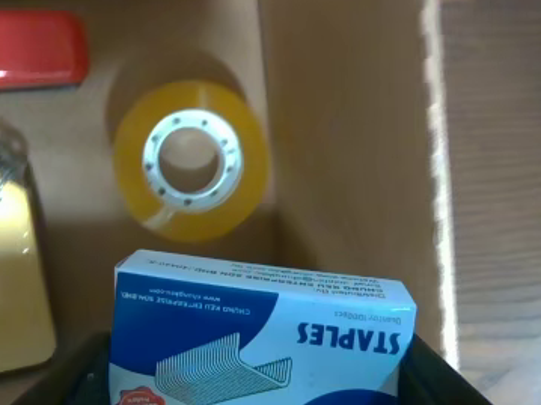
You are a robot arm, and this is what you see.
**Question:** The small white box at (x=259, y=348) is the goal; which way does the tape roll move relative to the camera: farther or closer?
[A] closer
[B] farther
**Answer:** A

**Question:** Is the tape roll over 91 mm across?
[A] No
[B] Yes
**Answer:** A

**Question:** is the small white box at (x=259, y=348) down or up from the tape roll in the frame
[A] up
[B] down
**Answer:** B

